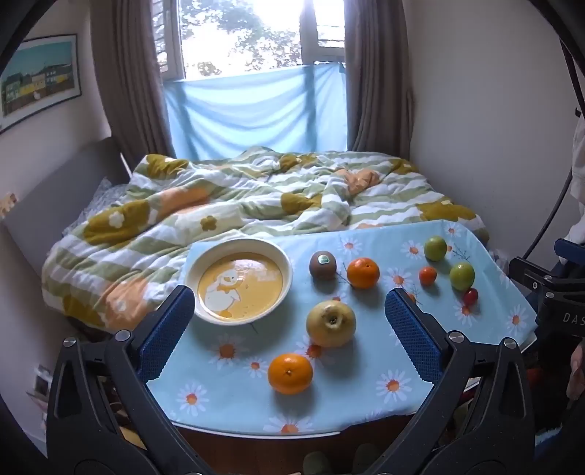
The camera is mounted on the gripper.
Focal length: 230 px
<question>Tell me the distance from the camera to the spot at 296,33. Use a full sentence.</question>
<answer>From where the picture was taken, the spot at 296,33 is about 114.4 centimetres away.</answer>
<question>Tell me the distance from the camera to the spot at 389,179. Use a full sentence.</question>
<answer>From where the picture was taken, the spot at 389,179 is about 104.4 centimetres away.</answer>
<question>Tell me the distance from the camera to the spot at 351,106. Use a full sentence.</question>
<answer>From where the picture was taken, the spot at 351,106 is about 133.6 centimetres away.</answer>
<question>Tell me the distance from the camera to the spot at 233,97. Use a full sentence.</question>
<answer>From where the picture was taken, the spot at 233,97 is about 136.5 centimetres away.</answer>
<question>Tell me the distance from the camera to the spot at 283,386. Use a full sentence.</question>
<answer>From where the picture was taken, the spot at 283,386 is about 22.3 centimetres away.</answer>
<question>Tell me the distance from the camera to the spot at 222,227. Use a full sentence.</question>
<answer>From where the picture was taken, the spot at 222,227 is about 83.6 centimetres away.</answer>
